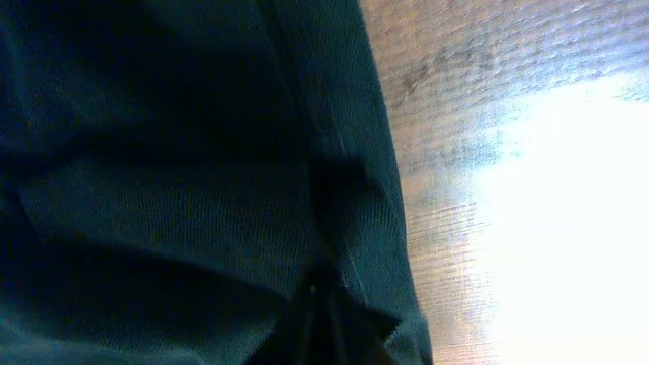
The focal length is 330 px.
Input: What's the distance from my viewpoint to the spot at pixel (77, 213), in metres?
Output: Around 0.111 m
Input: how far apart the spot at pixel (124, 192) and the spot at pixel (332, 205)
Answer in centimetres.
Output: Around 6.5 cm
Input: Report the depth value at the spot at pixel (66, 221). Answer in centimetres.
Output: Around 11.4 cm
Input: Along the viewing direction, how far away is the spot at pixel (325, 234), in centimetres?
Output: Around 9.9 cm
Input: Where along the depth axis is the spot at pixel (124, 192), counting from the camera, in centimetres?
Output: Around 10.3 cm
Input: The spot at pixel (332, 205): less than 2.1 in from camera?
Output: No
